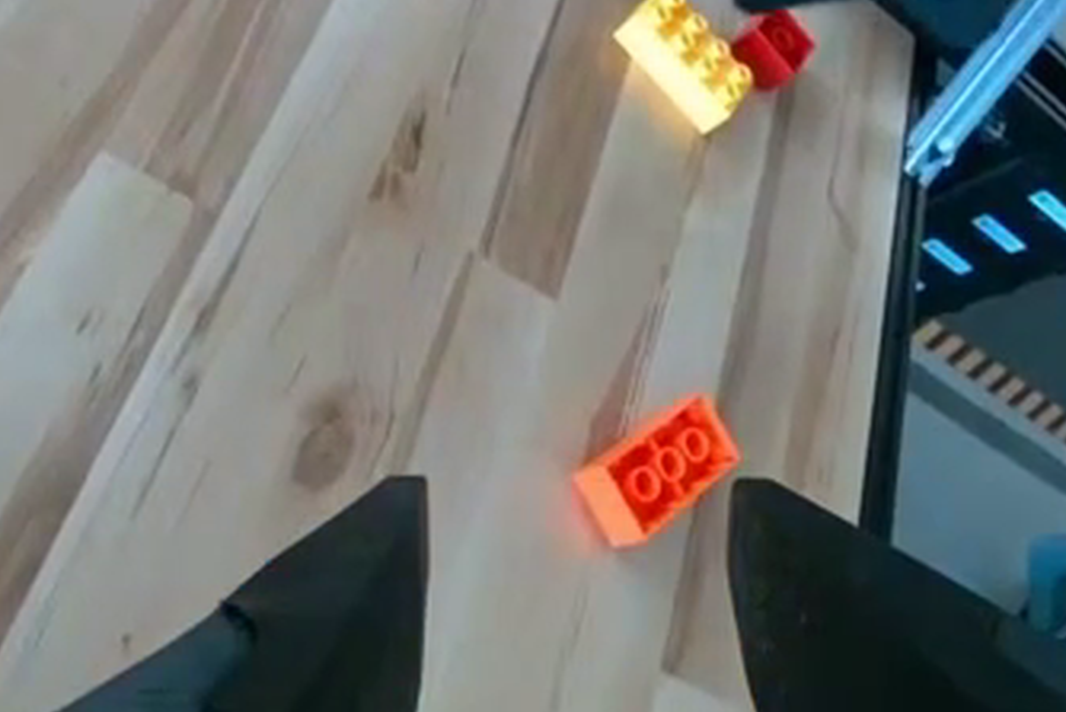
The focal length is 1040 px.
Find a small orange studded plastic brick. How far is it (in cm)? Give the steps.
Location: (646, 480)
Opposite edges: (633, 435), (686, 507)
Size in the image = sqrt((686 - 633)**2 + (507 - 435)**2) = 89 px
Actual size ~ 3.4 cm
Depth = focal length * actual size / size in the image = 1040 * 3.4 / 89 = 39.7 cm
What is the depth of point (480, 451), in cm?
38.0
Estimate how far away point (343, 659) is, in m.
0.068
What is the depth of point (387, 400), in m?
0.366
